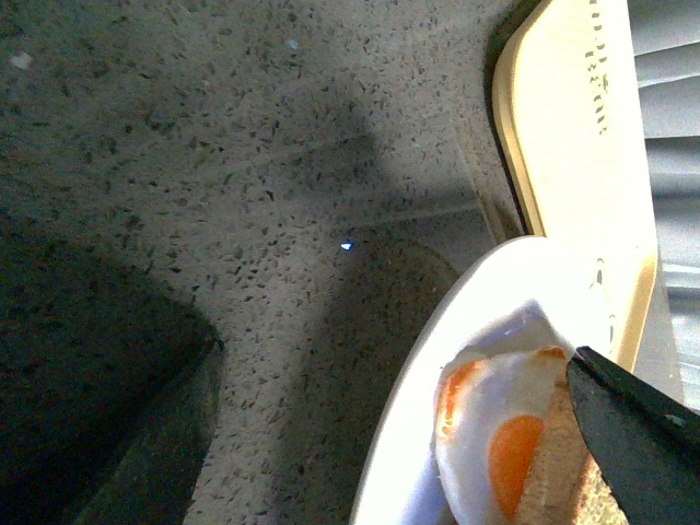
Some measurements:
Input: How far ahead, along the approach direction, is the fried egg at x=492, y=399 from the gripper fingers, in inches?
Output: The fried egg at x=492, y=399 is 1.2 inches ahead.
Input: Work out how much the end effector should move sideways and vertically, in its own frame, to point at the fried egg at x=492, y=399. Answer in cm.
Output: Move the gripper 4.0 centimeters to the right and 4.4 centimeters down.
